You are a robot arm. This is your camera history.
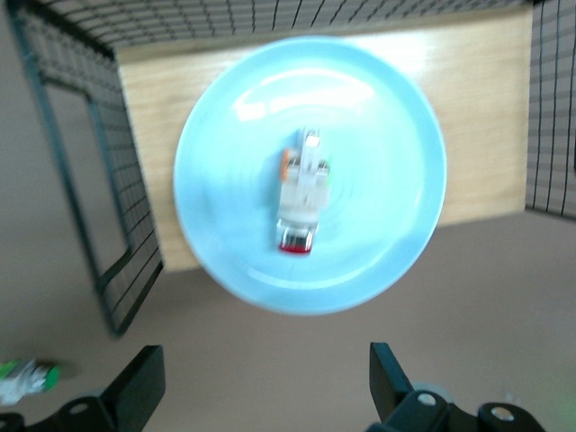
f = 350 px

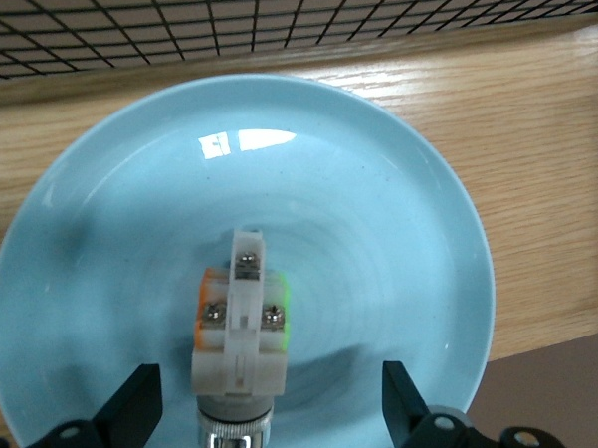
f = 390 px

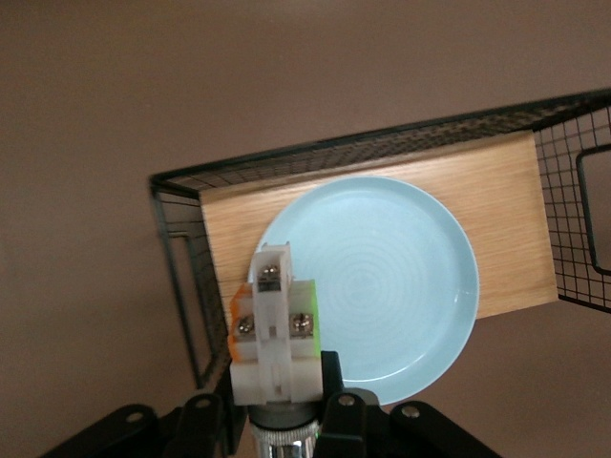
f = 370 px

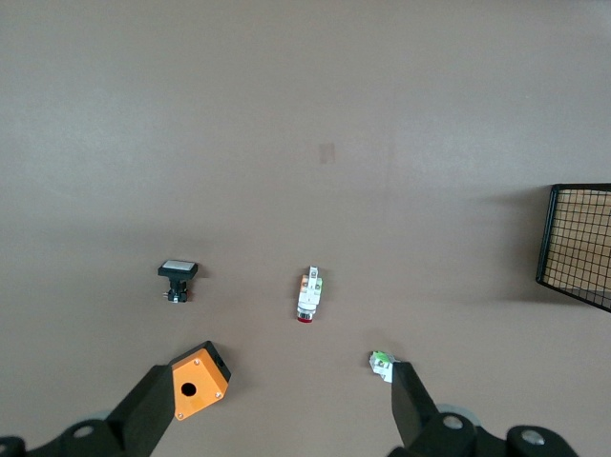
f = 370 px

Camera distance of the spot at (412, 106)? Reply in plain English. Its depth is about 0.544 metres.
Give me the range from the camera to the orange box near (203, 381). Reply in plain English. It's roughly 0.525 metres from the lens.
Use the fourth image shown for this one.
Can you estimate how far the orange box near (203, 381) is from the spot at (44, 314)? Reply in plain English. Straight line: 0.281 metres.
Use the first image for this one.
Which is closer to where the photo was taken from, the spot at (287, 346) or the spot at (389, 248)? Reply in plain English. The spot at (389, 248) is closer.
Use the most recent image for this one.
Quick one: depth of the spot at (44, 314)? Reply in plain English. It's about 0.574 metres away.
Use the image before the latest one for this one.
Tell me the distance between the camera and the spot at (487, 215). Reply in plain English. 0.316 metres from the camera.
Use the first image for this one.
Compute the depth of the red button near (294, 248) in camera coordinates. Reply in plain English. It's roughly 0.228 metres from the lens.
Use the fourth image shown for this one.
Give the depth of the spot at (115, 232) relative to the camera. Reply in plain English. Its depth is about 0.560 metres.
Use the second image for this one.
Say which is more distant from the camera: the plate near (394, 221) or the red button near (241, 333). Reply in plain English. I think the plate.
